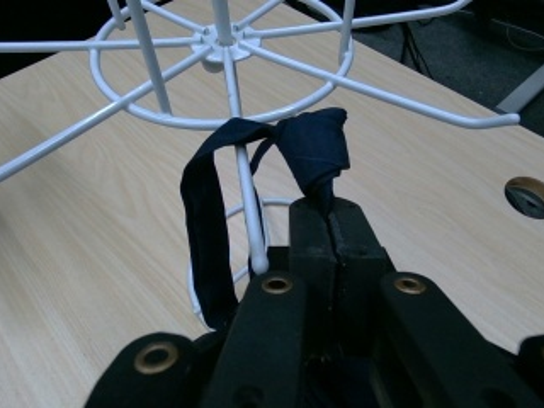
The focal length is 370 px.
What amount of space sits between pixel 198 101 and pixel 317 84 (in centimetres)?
14.3

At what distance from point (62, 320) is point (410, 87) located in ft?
1.392

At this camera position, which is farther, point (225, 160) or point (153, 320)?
point (225, 160)

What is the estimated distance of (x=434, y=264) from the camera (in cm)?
30.4

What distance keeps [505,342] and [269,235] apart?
7.93 inches

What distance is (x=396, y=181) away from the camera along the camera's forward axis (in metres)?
0.354

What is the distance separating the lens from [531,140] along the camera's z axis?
376 mm

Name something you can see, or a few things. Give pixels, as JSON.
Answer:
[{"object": "dark navy fabric strap", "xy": [209, 211]}]

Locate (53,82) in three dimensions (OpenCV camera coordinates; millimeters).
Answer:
(-270, -150, 467)

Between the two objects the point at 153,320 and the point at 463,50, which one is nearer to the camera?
the point at 153,320

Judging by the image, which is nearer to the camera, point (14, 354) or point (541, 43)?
point (14, 354)

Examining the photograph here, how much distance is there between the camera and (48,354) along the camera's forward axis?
0.925ft

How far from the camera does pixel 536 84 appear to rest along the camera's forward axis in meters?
1.395

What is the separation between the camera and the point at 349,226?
0.090 meters

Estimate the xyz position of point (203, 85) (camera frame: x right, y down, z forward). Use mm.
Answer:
(-82, -143, 450)

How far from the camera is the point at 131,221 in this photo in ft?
1.127

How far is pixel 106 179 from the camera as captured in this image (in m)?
0.374

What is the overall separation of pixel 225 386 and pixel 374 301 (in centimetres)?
3.9
